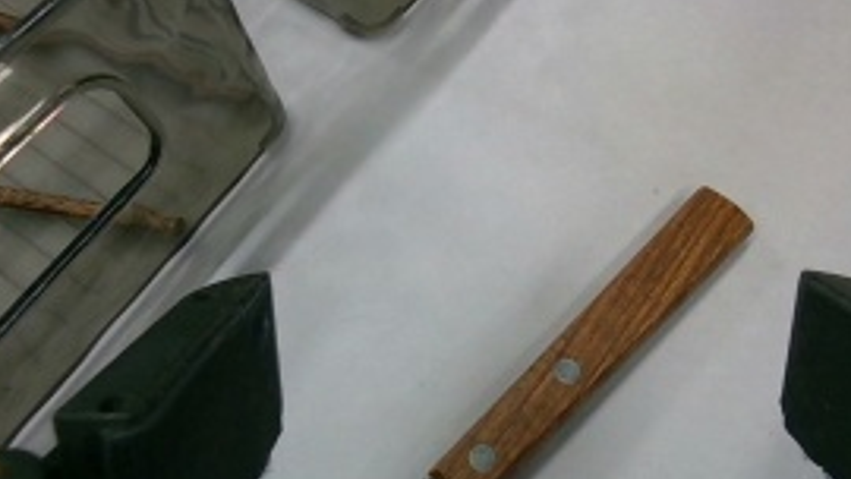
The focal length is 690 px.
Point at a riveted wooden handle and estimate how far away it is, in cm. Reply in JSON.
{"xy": [707, 225], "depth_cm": 16.6}
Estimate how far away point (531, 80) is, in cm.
19.6
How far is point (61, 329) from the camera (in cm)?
15.6
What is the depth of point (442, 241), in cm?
17.8
